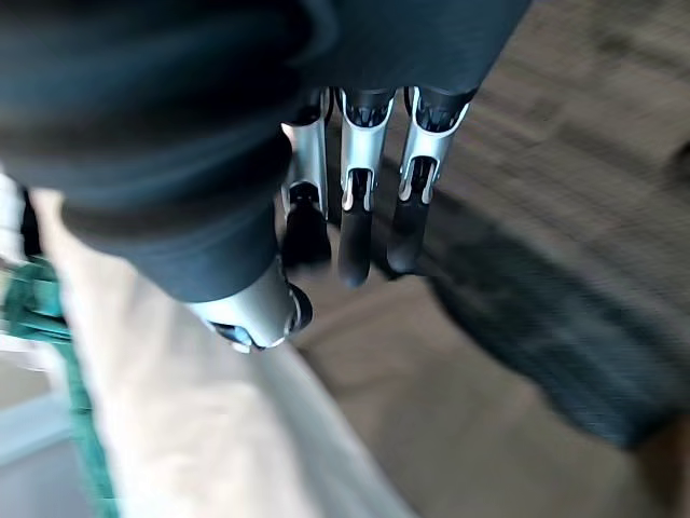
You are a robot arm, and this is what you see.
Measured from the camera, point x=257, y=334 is 3.6 inches away.
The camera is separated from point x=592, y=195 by 19.7 inches.
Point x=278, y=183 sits 2.6 inches from the camera.
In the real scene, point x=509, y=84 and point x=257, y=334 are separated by 24.7 inches, point to point.
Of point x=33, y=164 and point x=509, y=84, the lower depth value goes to point x=33, y=164.
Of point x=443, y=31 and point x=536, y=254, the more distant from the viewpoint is point x=536, y=254.
